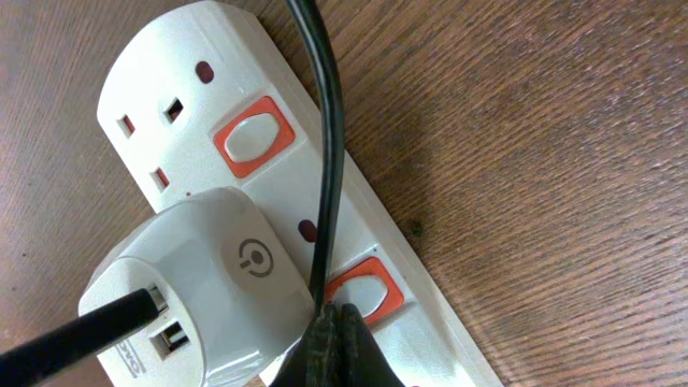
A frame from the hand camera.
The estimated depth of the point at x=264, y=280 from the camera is 8 centimeters.
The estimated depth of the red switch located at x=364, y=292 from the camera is 10 centimeters.
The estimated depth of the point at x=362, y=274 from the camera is 10 centimeters.
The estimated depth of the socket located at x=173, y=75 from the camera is 11 centimeters.
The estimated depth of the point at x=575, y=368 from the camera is 10 centimeters.
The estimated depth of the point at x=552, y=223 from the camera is 10 centimeters.
